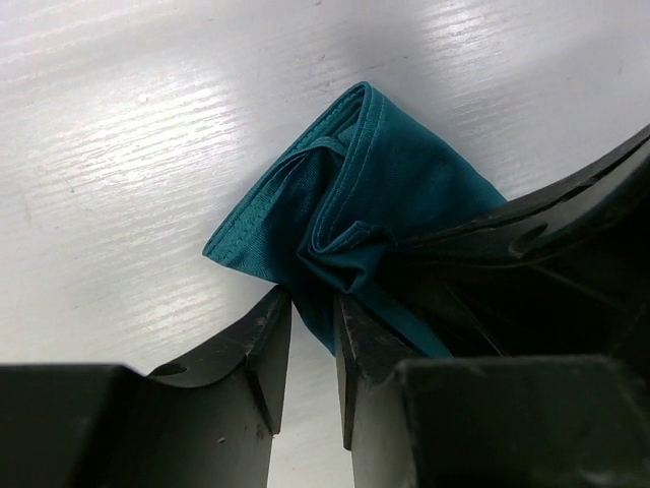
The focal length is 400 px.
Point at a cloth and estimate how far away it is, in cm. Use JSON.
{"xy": [367, 178], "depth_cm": 13.2}
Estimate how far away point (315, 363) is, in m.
0.176
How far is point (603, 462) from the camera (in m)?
0.029
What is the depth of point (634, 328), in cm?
6.3
